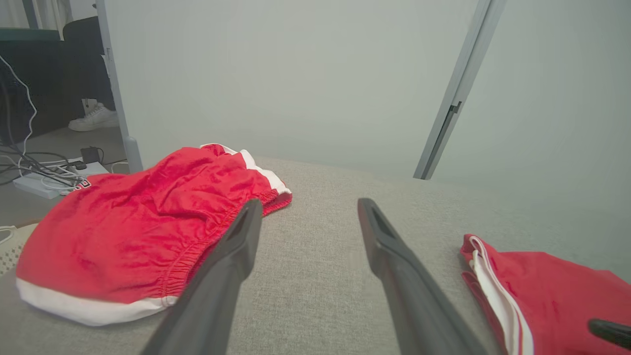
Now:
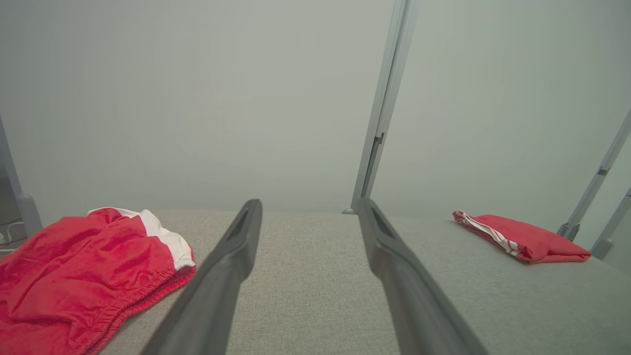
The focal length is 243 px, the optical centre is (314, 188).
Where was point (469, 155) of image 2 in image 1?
[554, 134]
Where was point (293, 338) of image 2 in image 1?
hidden
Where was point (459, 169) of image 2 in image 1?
[539, 149]
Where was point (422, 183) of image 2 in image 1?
[494, 161]
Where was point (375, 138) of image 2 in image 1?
[451, 106]
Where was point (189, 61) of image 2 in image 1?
[276, 21]
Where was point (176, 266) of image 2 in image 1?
[279, 191]
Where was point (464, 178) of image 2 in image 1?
[543, 160]
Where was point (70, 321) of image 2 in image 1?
[205, 217]
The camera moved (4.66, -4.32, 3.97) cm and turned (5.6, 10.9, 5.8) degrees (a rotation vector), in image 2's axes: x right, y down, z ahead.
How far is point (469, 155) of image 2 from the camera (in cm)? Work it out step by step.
Match in image 1: (554, 134)
Lens distortion: too large to triangulate
Depth by eye ~ 82.0 cm
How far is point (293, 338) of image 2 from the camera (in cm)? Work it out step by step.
Match in image 1: hidden, so can't triangulate
Depth by eye ~ 22.6 cm
